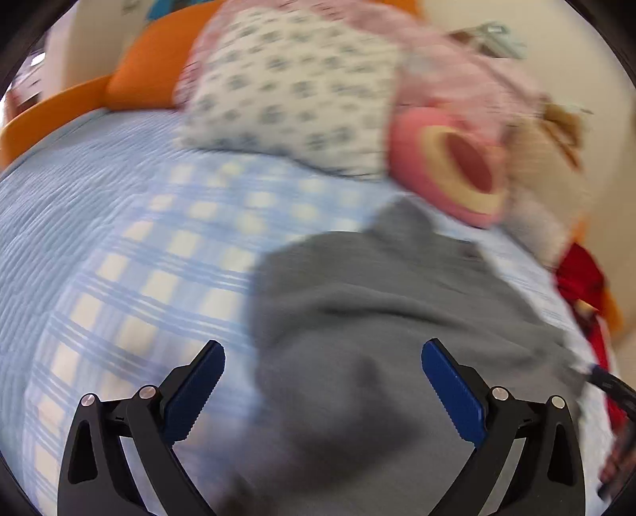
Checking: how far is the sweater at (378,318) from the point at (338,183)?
around 21.9cm

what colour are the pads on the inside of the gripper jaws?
The pads are dark blue.

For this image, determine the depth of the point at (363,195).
around 33.5cm

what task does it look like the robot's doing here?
probably folding or tidying clothing

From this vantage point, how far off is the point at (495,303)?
around 27.3cm

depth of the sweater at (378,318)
around 18.0cm

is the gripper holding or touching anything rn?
nothing, jaws are open and empty

